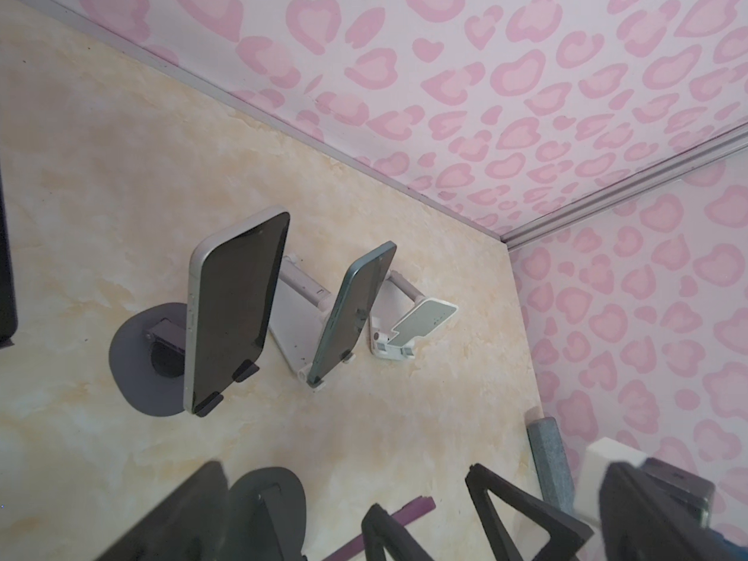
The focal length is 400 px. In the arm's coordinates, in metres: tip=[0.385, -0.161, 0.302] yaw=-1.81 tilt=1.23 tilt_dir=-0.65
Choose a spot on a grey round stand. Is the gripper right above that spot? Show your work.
Grey round stand: pixel (145, 369)
Where the gripper would land: (75, 514)
Offset right in the picture ≈ 0.011 m
Offset up in the picture ≈ 0.091 m
Picture right, in the arm's axes = (cos(yaw), sin(yaw)) = (cos(-1.81), sin(-1.81)) = (-0.237, -0.972)
Picture up, in the arm's axes = (-sin(yaw), cos(yaw)) = (0.972, -0.237)
Move = offset right · picture right + offset up · picture up = 0.011 · (-0.237, -0.972) + 0.091 · (0.972, -0.237) = (0.086, -0.032) m
New position = tip + move = (0.385, -0.161) + (0.086, -0.032) = (0.471, -0.193) m
Distance to move = √(0.086² + (-0.032)²) = 0.092 m
Lined up (within 0.02 m)? 0.092 ≥ 0.02, so no
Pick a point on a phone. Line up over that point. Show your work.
Phone: pixel (236, 261)
Where the gripper would land: (75, 514)
Offset right in the picture ≈ -0.003 m
Offset up in the picture ≈ 0.114 m
Picture right, in the arm's axes = (cos(yaw), sin(yaw)) = (cos(-1.81), sin(-1.81)) = (-0.237, -0.972)
Picture up, in the arm's axes = (-sin(yaw), cos(yaw)) = (0.972, -0.237)
Move = offset right · picture right + offset up · picture up = -0.003 · (-0.237, -0.972) + 0.114 · (0.972, -0.237) = (0.112, -0.024) m
New position = tip + move = (0.385, -0.161) + (0.112, -0.024) = (0.497, -0.185) m
Distance to move = √(0.112² + (-0.024)²) = 0.115 m
Lined up to begin with (within 0.02 m)? 0.115 ≥ 0.02, so no
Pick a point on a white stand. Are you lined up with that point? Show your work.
White stand: pixel (390, 340)
Where the gripper would land: (75, 514)
Offset right in the picture ≈ 0.256 m
Offset up in the picture ≈ 0.181 m
Picture right, in the arm's axes = (cos(yaw), sin(yaw)) = (cos(-1.81), sin(-1.81)) = (-0.237, -0.972)
Picture up, in the arm's axes = (-sin(yaw), cos(yaw)) = (0.972, -0.237)
Move = offset right · picture right + offset up · picture up = 0.256 · (-0.237, -0.972) + 0.181 · (0.972, -0.237) = (0.115, -0.292) m
New position = tip + move = (0.385, -0.161) + (0.115, -0.292) = (0.500, -0.453) m
Distance to move = √(0.115² + (-0.292)²) = 0.314 m
Lined up (within 0.02 m)? 0.314 ≥ 0.02, so no
